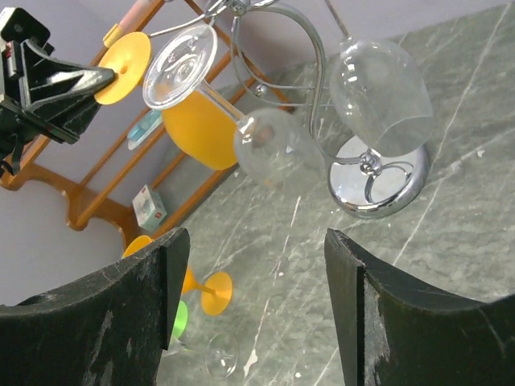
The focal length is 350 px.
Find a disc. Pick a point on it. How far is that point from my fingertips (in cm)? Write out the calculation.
Where the fingertips would meet: at (256, 235), depth ≈ 14.9 cm
Disc: at (125, 59), depth ≈ 32.2 cm
Forward = object depth − fingertip depth = 32.2 − 14.9 = 17.3 cm
Right of the fingertips ≈ -12.9 cm
Down from the fingertips ≈ -14.1 cm
Straight-line distance = √(forward² + right² + down²) = √(17.3² + (-12.9)² + (-14.1)²) = 25.8 cm
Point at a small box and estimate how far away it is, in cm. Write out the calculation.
Location: (149, 208)
Edge pixels: (138, 223), (159, 195)
Apparent size = √((159 − 138)² + (223 − 195)²) = 35 px
Physical size ≈ 7.7 cm
Distance from the camera = focal length × physical size ÷ apparent size = 350 × 7.7 ÷ 35 = 77.0 cm
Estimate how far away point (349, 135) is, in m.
0.574
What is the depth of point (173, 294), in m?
0.124
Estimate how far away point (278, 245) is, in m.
0.561
